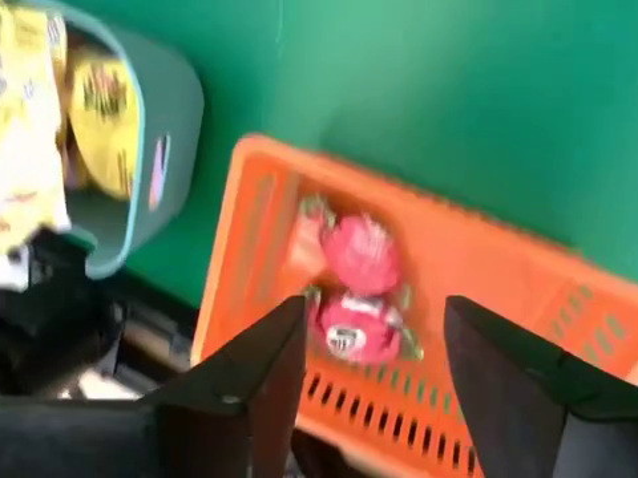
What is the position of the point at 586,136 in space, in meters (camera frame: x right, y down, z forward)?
(0.106, -0.041, 0.169)

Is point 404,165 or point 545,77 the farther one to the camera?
point 404,165

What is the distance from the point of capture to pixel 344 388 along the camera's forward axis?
0.708 ft

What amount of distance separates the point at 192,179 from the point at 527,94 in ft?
0.536

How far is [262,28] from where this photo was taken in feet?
0.625

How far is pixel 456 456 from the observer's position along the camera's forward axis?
0.651ft

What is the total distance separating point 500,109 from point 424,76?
0.034 m

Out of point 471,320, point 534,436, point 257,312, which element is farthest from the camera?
point 257,312

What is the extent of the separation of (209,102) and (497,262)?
15.6 centimetres

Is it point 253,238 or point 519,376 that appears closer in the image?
point 519,376

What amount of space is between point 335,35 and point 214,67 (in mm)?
60

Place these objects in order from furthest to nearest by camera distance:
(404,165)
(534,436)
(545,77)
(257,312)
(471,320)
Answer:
(257,312) → (404,165) → (545,77) → (471,320) → (534,436)

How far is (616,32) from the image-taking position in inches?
6.08

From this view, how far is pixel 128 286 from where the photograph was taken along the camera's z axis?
0.258 metres

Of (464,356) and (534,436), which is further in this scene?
(464,356)

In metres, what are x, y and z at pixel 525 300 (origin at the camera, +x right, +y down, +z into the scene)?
(0.096, 0.029, 0.198)

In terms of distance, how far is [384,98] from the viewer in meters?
0.186

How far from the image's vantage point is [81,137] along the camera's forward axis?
0.204 m

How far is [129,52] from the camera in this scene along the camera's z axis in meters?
0.153

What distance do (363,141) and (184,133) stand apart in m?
0.080

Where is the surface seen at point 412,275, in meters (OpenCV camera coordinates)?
(0.046, 0.018, 0.210)

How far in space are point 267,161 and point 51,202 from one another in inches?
4.11

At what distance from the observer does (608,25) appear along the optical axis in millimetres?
155
